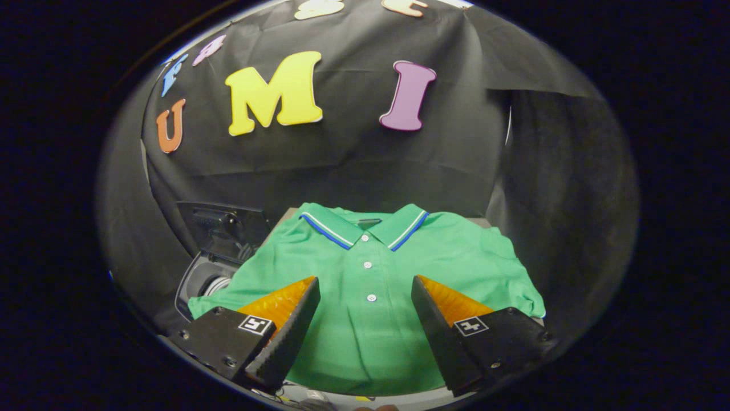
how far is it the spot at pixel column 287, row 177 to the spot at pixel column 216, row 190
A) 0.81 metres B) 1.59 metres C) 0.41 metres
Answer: C) 0.41 metres
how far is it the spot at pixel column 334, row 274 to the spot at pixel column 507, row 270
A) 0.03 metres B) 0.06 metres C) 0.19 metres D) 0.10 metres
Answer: C) 0.19 metres
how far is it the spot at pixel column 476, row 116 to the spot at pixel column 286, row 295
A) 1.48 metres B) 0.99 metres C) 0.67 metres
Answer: C) 0.67 metres
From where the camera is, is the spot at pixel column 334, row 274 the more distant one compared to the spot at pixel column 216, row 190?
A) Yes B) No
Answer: B) No
